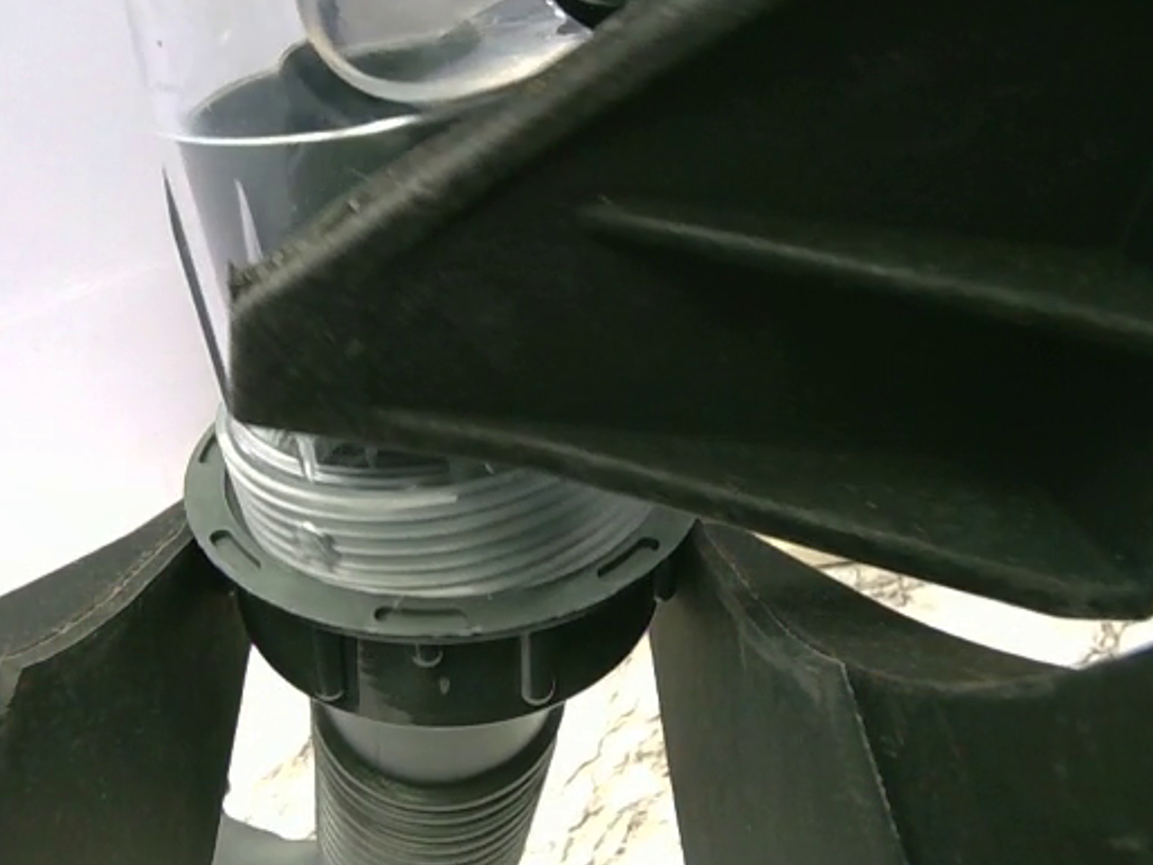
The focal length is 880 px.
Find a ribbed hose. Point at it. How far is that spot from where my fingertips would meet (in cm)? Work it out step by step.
Where the fingertips would meet: at (453, 488), depth ≈ 14.9 cm
Ribbed hose: at (443, 843), depth ≈ 12.5 cm
Forward = object depth − fingertip depth = 12.5 − 14.9 = -2.4 cm
Right of the fingertips ≈ 0.0 cm
Down from the fingertips ≈ 4.8 cm
Straight-line distance = √(forward² + right² + down²) = √((-2.4)² + 0.0² + 4.8²) = 5.4 cm
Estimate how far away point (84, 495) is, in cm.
67.6
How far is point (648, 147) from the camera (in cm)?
6.7
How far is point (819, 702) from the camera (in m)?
0.066
